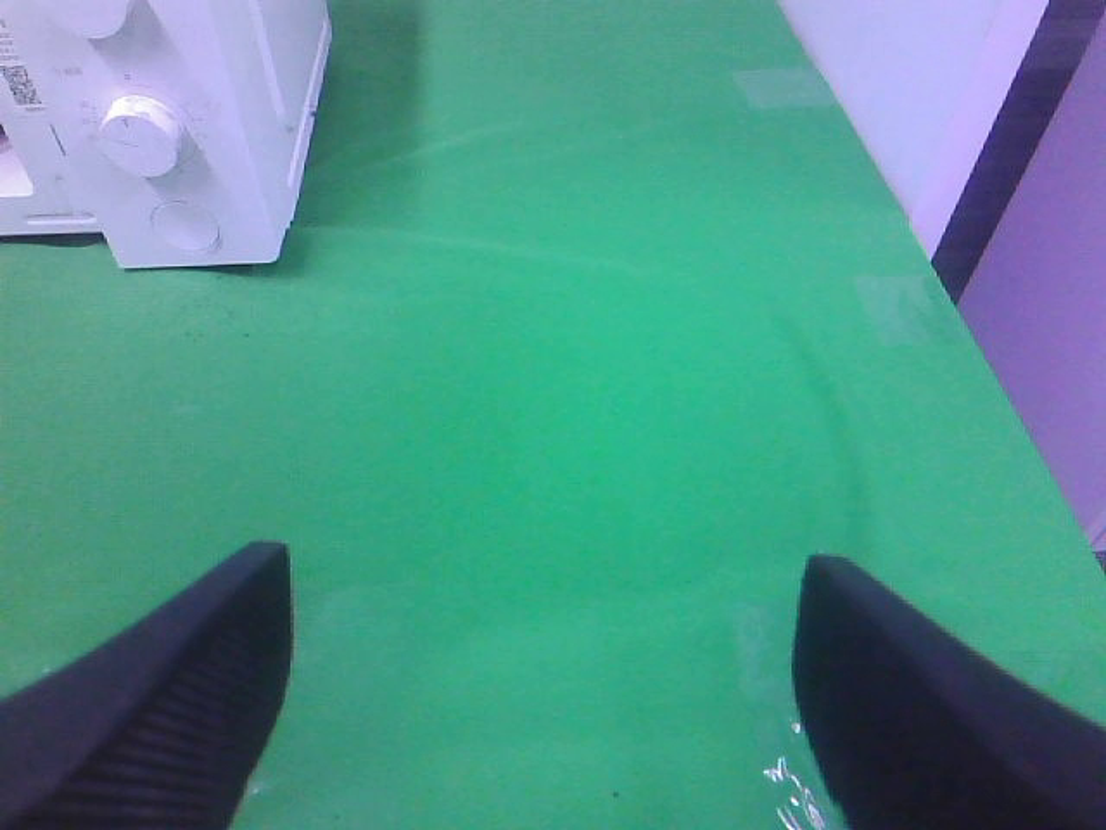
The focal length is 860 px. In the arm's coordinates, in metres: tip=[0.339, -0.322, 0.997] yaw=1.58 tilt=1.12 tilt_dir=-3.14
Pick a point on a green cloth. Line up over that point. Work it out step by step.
Green cloth: at (600, 344)
Going straight down, the gripper lands: below the picture
Error right in the picture ≈ 0.037 m
Error up in the picture ≈ 0.284 m
Picture right, in the arm's axes = (cos(yaw), sin(yaw)) = (cos(1.58), sin(1.58)) = (-0.009, 1.000)
Picture up, in the arm's axes = (-sin(yaw), cos(yaw)) = (-1.000, -0.009)
Move = error right × picture right + error up × picture up = 0.037 × (-0.009, 1.000) + 0.284 × (-1.000, -0.009) = (-0.284, 0.034) m
New position = tip + move = (0.339, -0.322) + (-0.284, 0.034) = (0.055, -0.288) m
Length of the move = √((-0.284)² + 0.034²) = 0.286 m
Lined up before the move (within 0.02 m)? 0.286 ≥ 0.02, so no
